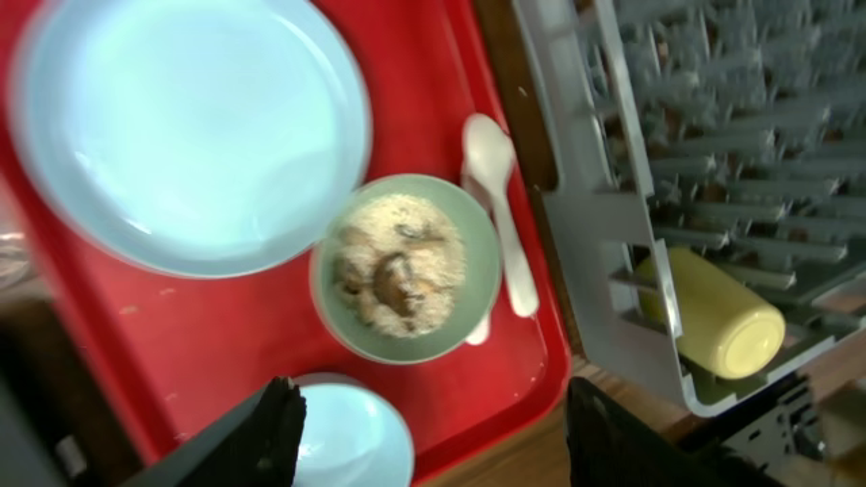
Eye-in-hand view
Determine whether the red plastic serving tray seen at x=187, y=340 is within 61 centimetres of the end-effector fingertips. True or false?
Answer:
true
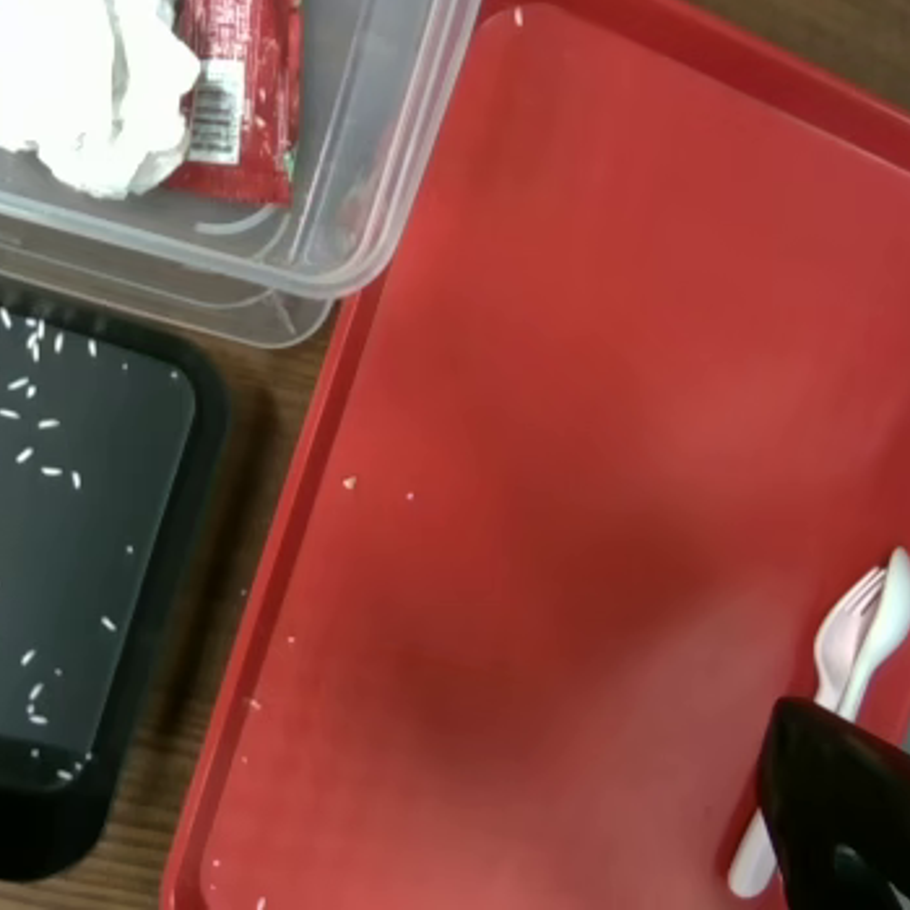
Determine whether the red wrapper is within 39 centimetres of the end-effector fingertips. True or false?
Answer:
true
